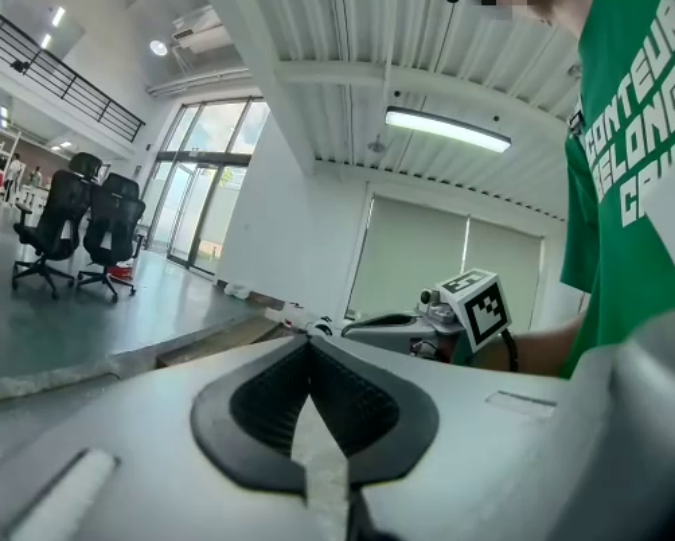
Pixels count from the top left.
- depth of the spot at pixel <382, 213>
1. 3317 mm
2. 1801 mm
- 1. 3317 mm
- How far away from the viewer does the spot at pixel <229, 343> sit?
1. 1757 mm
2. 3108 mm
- 1. 1757 mm
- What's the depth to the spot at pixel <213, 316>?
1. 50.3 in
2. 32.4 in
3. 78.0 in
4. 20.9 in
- 3. 78.0 in
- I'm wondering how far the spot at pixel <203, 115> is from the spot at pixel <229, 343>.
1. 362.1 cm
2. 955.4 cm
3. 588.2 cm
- 3. 588.2 cm
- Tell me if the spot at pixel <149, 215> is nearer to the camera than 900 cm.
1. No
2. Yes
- 2. Yes
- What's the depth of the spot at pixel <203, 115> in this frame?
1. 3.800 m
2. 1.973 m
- 1. 3.800 m
